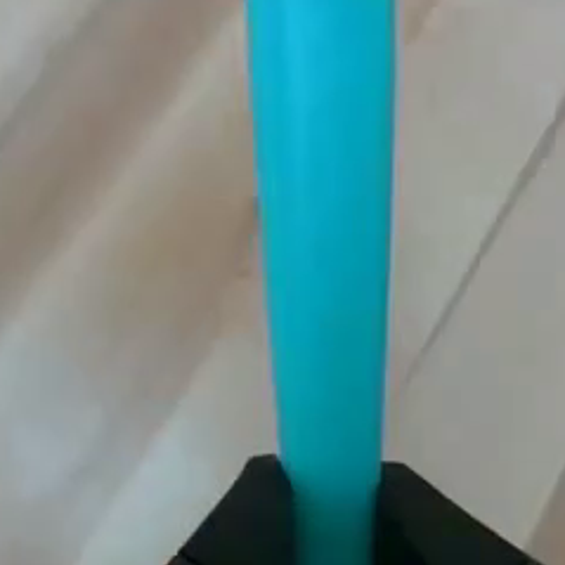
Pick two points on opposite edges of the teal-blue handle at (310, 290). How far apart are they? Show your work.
Physical span: about 1.3 cm
Edges: (268, 290), (386, 290)
Apparent span = 386 - 268 = 118 px
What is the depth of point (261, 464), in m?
0.106
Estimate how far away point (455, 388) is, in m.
0.187
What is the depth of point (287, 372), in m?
0.088
